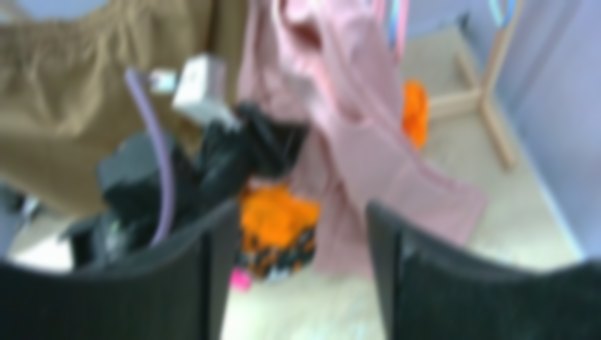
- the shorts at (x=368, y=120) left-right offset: right 1.7 inches
